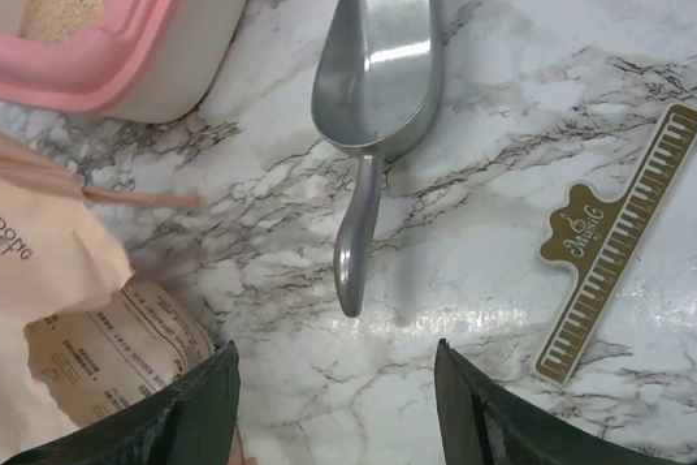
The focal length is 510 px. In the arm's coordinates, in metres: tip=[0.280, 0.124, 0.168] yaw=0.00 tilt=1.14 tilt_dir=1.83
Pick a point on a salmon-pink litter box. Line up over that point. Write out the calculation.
Salmon-pink litter box: at (126, 48)
Going straight down, the gripper lands at: (484, 377)
Gap right in the image ≈ -0.196 m
Gap up in the image ≈ 0.218 m
Image right, in the arm's axes = (cos(yaw), sin(yaw)) = (cos(0.00), sin(0.00)) = (1.000, 0.000)
Image up, in the arm's axes = (-sin(yaw), cos(yaw)) = (0.000, 1.000)
Move = gap right · image right + gap up · image up = -0.196 · (1.000, 0.000) + 0.218 · (0.000, 1.000) = (-0.196, 0.218) m
New position = tip + move = (0.280, 0.124) + (-0.196, 0.218) = (0.084, 0.342) m
Length of the move = √((-0.196)² + 0.218²) = 0.293 m
Lined up to begin with (within 0.02 m)? 0.293 ≥ 0.02, so no
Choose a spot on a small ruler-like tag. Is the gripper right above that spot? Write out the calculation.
Small ruler-like tag: at (594, 232)
Going straight down, the gripper lands at: (484, 377)
Gap right in the image ≈ 0.064 m
Gap up in the image ≈ 0.070 m
Image right, in the arm's axes = (cos(yaw), sin(yaw)) = (cos(0.00), sin(0.00)) = (1.000, 0.000)
Image up, in the arm's axes = (-sin(yaw), cos(yaw)) = (0.000, 1.000)
Move = gap right · image right + gap up · image up = 0.064 · (1.000, 0.000) + 0.070 · (0.000, 1.000) = (0.064, 0.070) m
New position = tip + move = (0.280, 0.124) + (0.064, 0.070) = (0.344, 0.194) m
Length of the move = √(0.064² + 0.070²) = 0.095 m
Lined up (within 0.02 m)? 0.095 ≥ 0.02, so no
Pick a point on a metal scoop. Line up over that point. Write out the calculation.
Metal scoop: at (381, 63)
Going straight down, the gripper lands at: (484, 377)
Gap right in the image ≈ -0.050 m
Gap up in the image ≈ 0.204 m
Image right, in the arm's axes = (cos(yaw), sin(yaw)) = (cos(0.00), sin(0.00)) = (1.000, 0.000)
Image up, in the arm's axes = (-sin(yaw), cos(yaw)) = (0.000, 1.000)
Move = gap right · image right + gap up · image up = -0.050 · (1.000, 0.000) + 0.204 · (0.000, 1.000) = (-0.050, 0.204) m
New position = tip + move = (0.280, 0.124) + (-0.050, 0.204) = (0.230, 0.328) m
Length of the move = √((-0.050)² + 0.204²) = 0.210 m
Lined up to begin with (within 0.02 m)? 0.210 ≥ 0.02, so no
